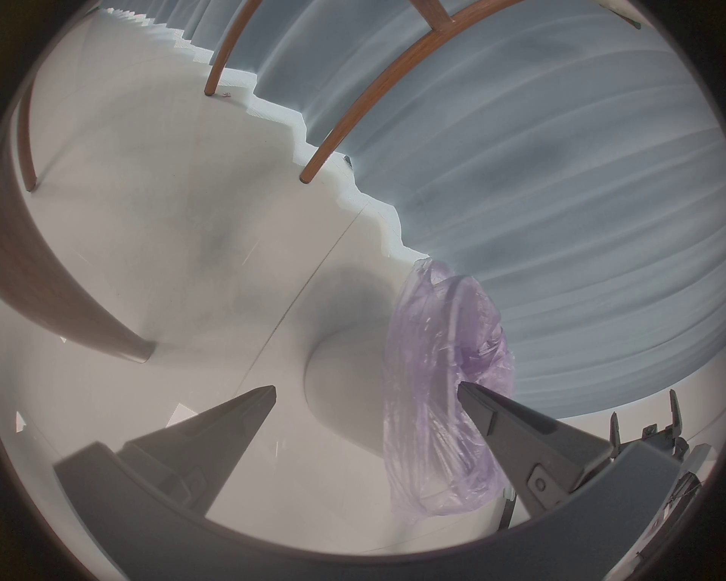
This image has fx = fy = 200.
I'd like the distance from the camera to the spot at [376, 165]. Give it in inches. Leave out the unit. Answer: 15.7
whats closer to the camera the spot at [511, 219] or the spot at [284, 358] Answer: spot at [284, 358]
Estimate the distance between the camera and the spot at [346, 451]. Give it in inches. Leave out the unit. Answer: 11.4
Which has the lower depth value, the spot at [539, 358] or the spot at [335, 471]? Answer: spot at [335, 471]
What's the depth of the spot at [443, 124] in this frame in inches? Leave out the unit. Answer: 11.4
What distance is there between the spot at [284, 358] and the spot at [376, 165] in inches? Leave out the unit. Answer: 17.0
